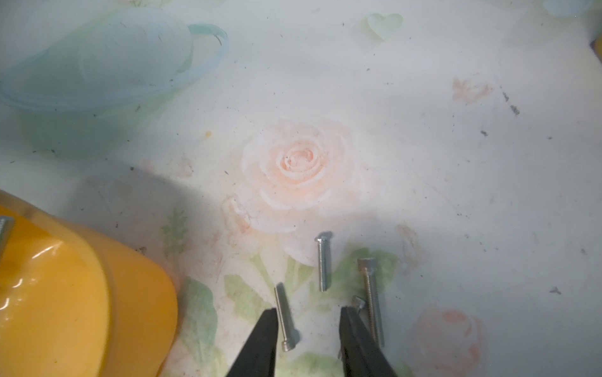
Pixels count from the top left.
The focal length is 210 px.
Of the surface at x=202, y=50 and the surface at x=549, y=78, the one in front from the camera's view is the surface at x=549, y=78.
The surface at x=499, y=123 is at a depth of 16.8 centimeters.
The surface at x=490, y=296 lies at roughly 13.1 centimeters from the camera.
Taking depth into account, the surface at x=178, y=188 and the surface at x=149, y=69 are 14.4 centimeters apart.
